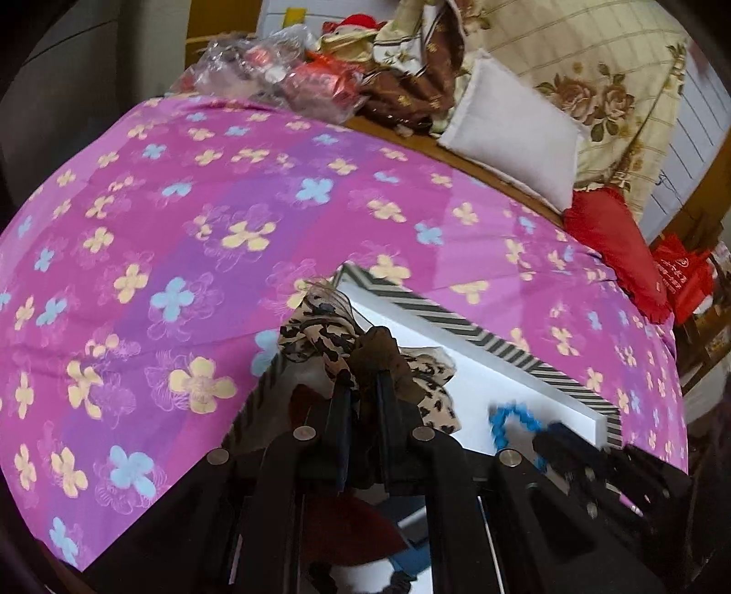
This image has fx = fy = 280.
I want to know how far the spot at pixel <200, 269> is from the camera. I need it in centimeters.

approximately 20.6cm

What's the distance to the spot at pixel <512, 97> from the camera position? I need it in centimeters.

approximately 51.7cm

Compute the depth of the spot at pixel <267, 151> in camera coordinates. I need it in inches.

approximately 12.8in

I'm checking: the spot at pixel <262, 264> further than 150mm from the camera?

yes

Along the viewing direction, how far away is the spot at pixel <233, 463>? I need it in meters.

approximately 0.064m

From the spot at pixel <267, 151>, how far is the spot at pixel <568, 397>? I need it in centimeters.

approximately 46.1cm

